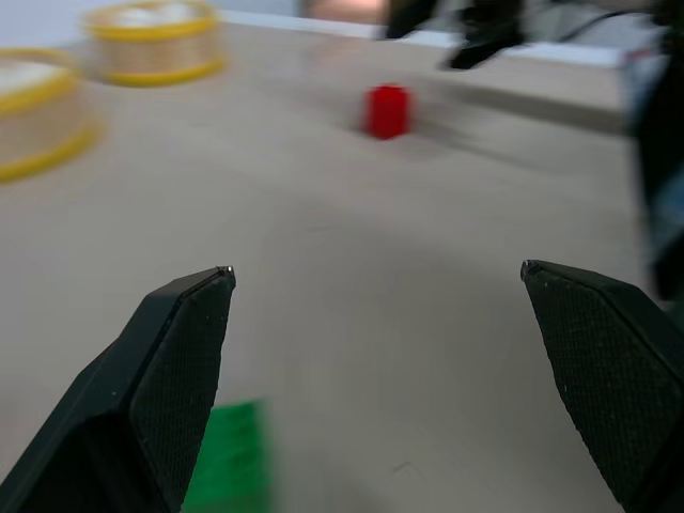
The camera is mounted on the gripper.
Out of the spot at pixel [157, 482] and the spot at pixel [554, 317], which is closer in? The spot at pixel [157, 482].
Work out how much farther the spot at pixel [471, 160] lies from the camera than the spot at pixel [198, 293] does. 264 mm.
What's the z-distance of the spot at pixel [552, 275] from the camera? 90 mm.
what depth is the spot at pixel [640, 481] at 62 mm.
